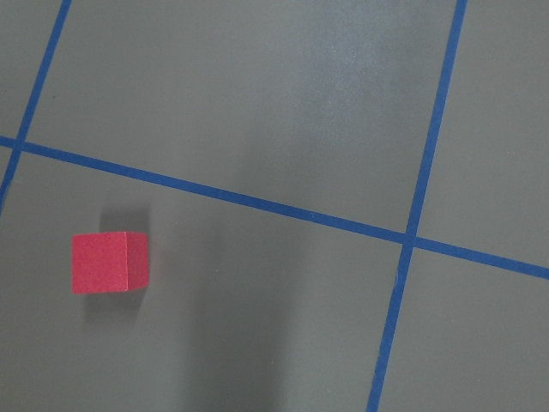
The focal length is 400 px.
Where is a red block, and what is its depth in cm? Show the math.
Position in the image: (109, 259)
Opposite edges: (72, 262), (147, 262)
Apparent size = 147 - 72 = 75 px
Actual size ≈ 6.5 cm
Depth = focal length * actual size / apparent size = 400 * 6.5 / 75 = 34.7 cm
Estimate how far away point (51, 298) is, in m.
0.387
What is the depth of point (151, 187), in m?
0.393
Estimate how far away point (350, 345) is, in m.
0.367
